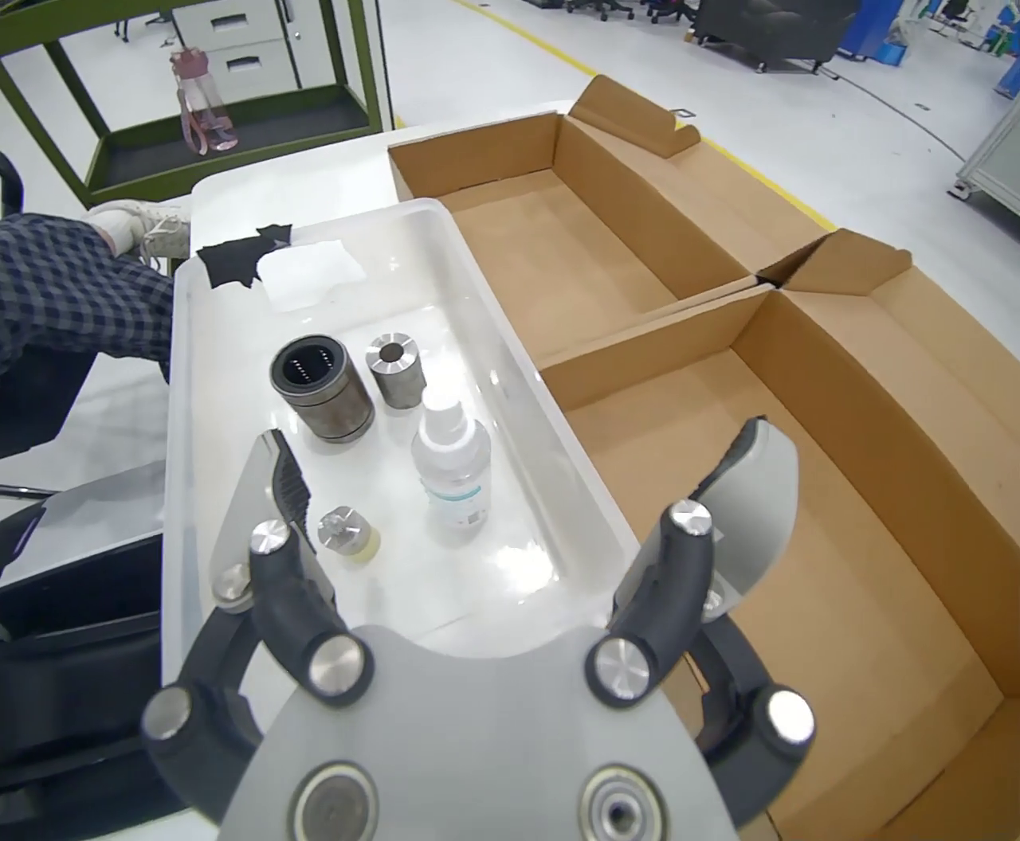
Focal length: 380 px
### Depth comparison between the white bottle at (450, 463) and the black tape scrap at (231, 260): which is farther?
A) the white bottle
B) the black tape scrap
B

### The grey bushing at (396, 370) or the dark bearing sleeve at (320, 390): which one's larger?
A) the dark bearing sleeve
B) the grey bushing
A

### If you measured from the camera, would the grey bushing at (396, 370) or the small metal stud at (346, 533) be closer?
A) the small metal stud
B) the grey bushing
A

### Any idea how wide the dark bearing sleeve at (320, 390) is?
A) 4.8 centimetres
B) 2.8 centimetres
A

### Looking at the picture, what's the actual width of the grey bushing at (396, 370)?
A) 7.6 centimetres
B) 3.5 centimetres
B

### The dark bearing sleeve at (320, 390) is how far from the camera?
A) 24.1 centimetres
B) 6.9 centimetres
C) 45.1 centimetres
D) 12.9 centimetres
A

### What's the straight distance from the small metal stud at (346, 533) over to the dark bearing sleeve at (320, 390)?
A) 5.5 centimetres
B) 3.4 centimetres
C) 8.9 centimetres
C

